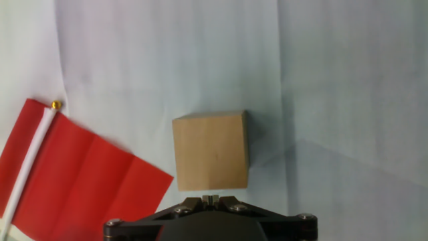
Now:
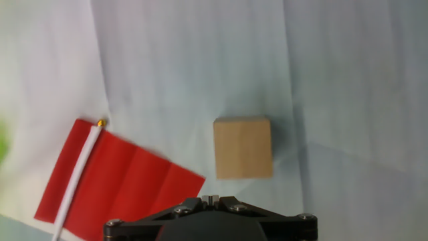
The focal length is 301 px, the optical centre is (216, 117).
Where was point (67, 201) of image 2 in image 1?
[16, 192]
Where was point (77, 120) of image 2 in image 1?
[28, 99]
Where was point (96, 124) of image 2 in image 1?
[50, 106]
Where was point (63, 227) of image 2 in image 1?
[11, 223]
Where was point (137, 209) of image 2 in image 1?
[93, 207]
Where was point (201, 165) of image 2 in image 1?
[169, 162]
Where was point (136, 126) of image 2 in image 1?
[96, 112]
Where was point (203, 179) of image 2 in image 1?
[171, 177]
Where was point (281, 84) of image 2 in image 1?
[267, 70]
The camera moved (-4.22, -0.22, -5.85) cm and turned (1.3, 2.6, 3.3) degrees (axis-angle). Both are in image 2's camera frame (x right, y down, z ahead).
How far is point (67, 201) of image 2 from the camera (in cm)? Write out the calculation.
In image 1: (16, 192)
Lens distortion: small
With the camera's turn undone = (16, 192) rotated by (-1.3, -2.6, -3.3) degrees = (-1, 214)
Shift in x = -1 - 67 = -68 px
Pixels from centre = -1 - 216 = -217 px
Depth = (focal length · move right - pixels from centre · move ahead) / shift = (301 · (-4.22) - (-217) · (-5.85)) / (-68) = (-1270.22 - 1269.45) / (-68) = -2539.67 / (-68) = 37.3 cm
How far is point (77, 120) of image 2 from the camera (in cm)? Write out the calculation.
In image 1: (28, 99)
Lens distortion: small
With the camera's turn undone = (28, 99) rotated by (-1.3, -2.6, -3.3) degrees = (8, 117)
Shift in x = 8 - 77 = -69 px
Pixels from centre = 8 - 216 = -208 px
Depth = (focal length · move right - pixels from centre · move ahead) / shift = (301 · (-4.22) - (-208) · (-5.85)) / (-69) = (-1270.22 - 1216.8) / (-69) = -2487.02 / (-69) = 36.0 cm
